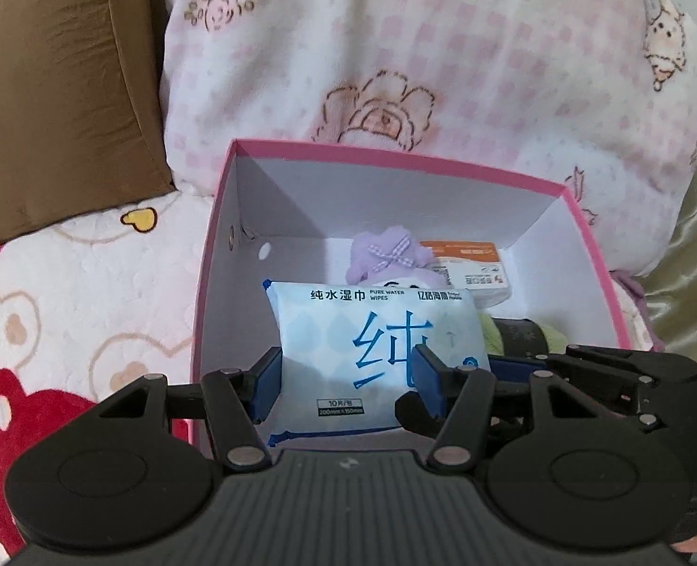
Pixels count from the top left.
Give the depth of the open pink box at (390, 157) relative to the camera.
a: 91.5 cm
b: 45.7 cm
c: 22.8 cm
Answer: c: 22.8 cm
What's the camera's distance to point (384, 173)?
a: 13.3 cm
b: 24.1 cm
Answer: b: 24.1 cm
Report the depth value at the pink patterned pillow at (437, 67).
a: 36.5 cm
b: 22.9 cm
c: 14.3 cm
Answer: b: 22.9 cm
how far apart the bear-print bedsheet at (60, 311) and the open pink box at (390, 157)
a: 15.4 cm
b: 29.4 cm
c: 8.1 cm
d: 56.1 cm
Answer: b: 29.4 cm
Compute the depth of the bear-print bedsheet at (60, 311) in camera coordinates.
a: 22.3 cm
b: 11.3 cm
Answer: a: 22.3 cm
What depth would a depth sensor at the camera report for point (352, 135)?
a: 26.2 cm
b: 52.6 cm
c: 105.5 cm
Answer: a: 26.2 cm
